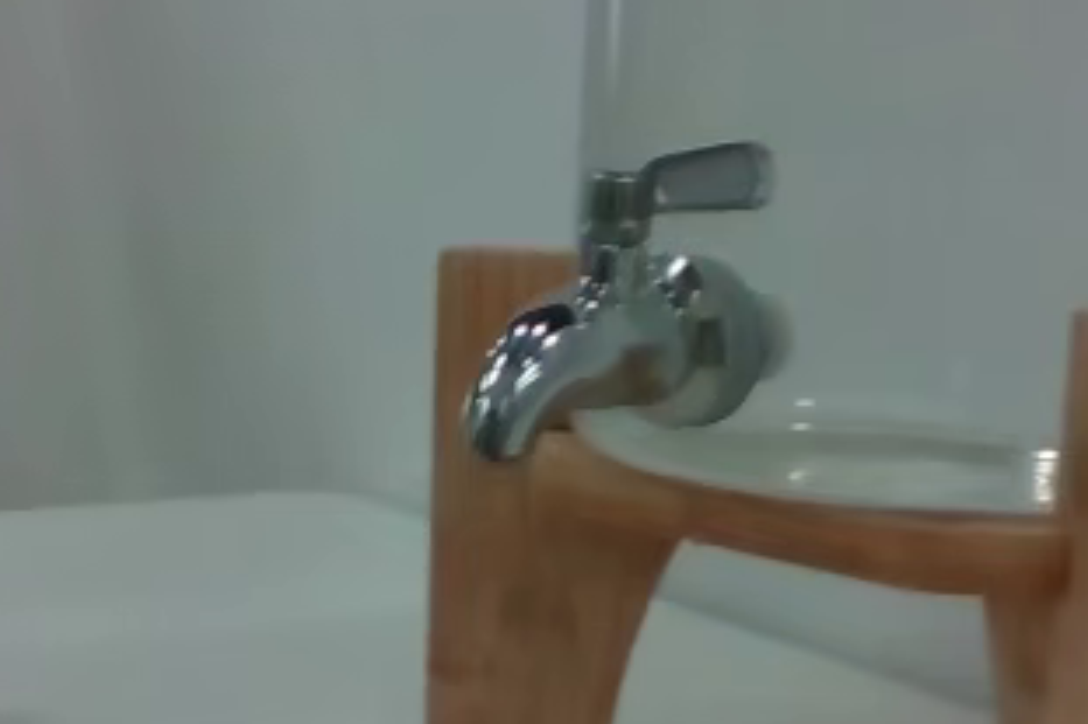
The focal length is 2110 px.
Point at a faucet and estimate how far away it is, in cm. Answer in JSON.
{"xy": [659, 334], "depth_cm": 41.0}
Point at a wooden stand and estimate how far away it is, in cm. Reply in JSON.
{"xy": [550, 550], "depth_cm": 49.7}
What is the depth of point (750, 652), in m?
0.732
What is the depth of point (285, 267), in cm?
100.5
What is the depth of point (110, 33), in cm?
113.4
